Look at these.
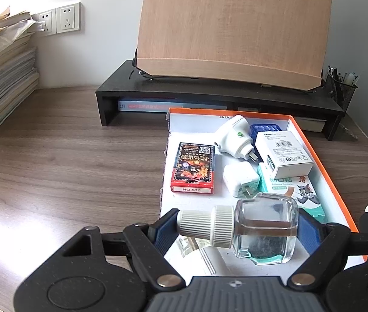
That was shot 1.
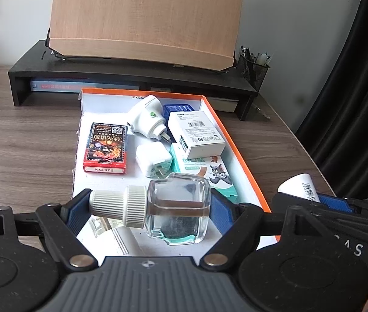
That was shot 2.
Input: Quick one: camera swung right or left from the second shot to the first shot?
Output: left
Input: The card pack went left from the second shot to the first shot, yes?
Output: no
